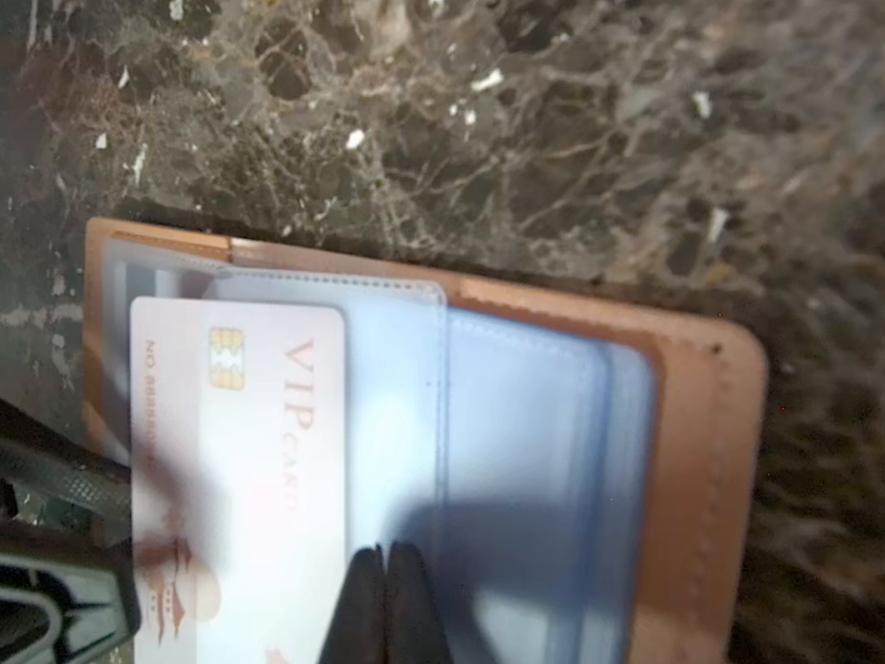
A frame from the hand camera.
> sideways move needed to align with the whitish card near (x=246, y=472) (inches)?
left by 1.0in
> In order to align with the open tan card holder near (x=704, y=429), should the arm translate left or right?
right
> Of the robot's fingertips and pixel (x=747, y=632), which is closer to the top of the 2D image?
the robot's fingertips
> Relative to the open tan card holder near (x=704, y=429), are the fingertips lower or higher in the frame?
lower
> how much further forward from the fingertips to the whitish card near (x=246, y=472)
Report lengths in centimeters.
2.2cm
